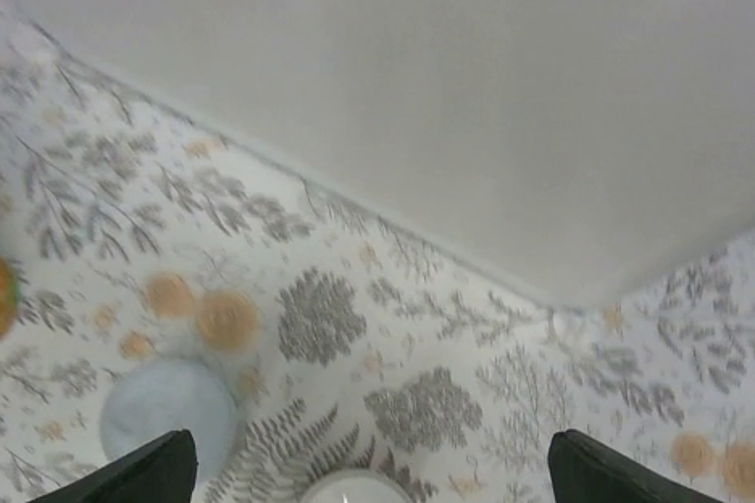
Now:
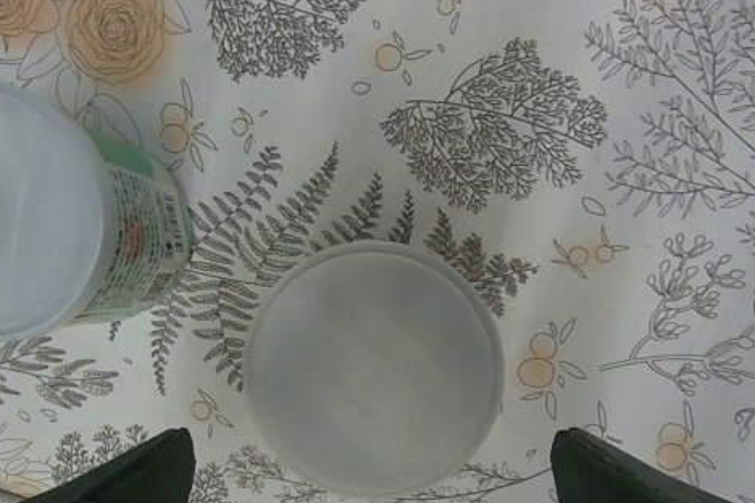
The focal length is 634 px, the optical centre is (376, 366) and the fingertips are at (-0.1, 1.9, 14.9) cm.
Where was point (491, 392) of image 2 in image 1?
out of view
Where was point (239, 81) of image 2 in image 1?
[289, 361]
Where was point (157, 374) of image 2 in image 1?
out of view
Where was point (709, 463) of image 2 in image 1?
out of view
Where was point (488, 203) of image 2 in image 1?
[415, 450]
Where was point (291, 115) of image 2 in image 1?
[315, 384]
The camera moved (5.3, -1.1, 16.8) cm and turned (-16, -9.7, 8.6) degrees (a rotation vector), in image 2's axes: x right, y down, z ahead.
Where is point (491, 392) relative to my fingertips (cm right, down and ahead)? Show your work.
In image 1: out of view, so can't triangulate
Depth by eye ≈ 15.6 cm
Right of the camera = (x - centre x) × depth / focal length = (491 - 376) × 15.6 / 634 = 2.8 cm
Down from the camera = (y - centre y) × depth / focal length = (392 - 366) × 15.6 / 634 = 0.6 cm
From the fingertips = (right, down, depth) - fingertips = (2.8, 0.6, 15.6) - (-0.1, 1.9, 14.9) = (2.9, -1.3, 0.7) cm
Between the fingers? maybe
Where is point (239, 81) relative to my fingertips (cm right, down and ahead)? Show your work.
In image 1: (289, 361)
Lens distortion: small
Corrected for the turn = (289, 361) rotated by (16, 9.7, -8.6) degrees = (382, 185)
Disparity in x = 382 - 239 = 143 px
Pixels from centre = 382 - 376 = 6 px
Depth = (focal length × move right - pixels from centre × move ahead) / disparity = (634 × 5.3 - 6 × 16.8) / 143 = (3360.2 - 100.8) / 143 = 3259.4 / 143 = 22.8 cm
Right of the camera ≈ -5.0 cm
Down from the camera ≈ -10.4 cm
From the fingertips = (right, down, depth) - fingertips = (-5.0, -10.4, 22.8) - (-0.1, 1.9, 14.9) = (-4.9, -12.3, 7.9) cm
Between the fingers? no
